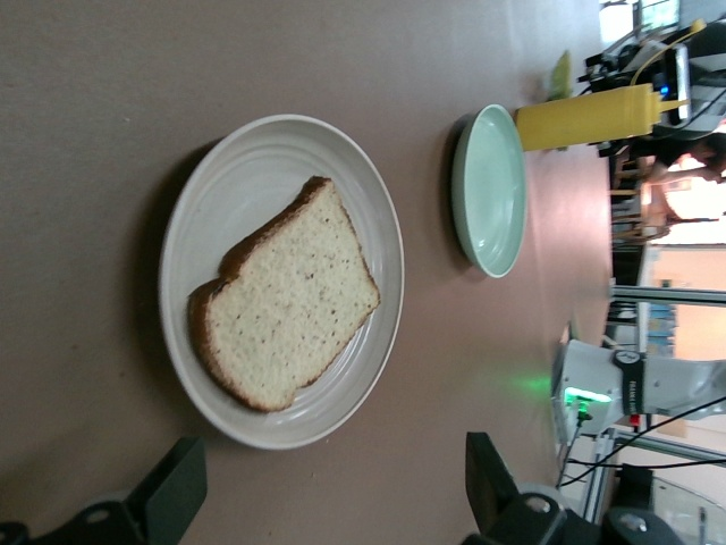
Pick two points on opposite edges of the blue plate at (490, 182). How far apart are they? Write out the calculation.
Real span: about 19.5 cm
Edges: (488, 107), (488, 274)
Span in pixels = 274 - 107 = 167 px
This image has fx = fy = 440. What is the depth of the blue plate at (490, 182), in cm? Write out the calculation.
Depth = focal length * real span / span in pixels = 440 * 19.5 / 167 = 51.4 cm
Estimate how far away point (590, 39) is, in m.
1.11
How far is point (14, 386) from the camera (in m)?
0.17
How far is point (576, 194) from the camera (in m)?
1.02
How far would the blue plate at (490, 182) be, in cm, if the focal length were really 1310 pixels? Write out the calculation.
Depth = focal length * real span / span in pixels = 1310 * 19.5 / 167 = 153.0 cm
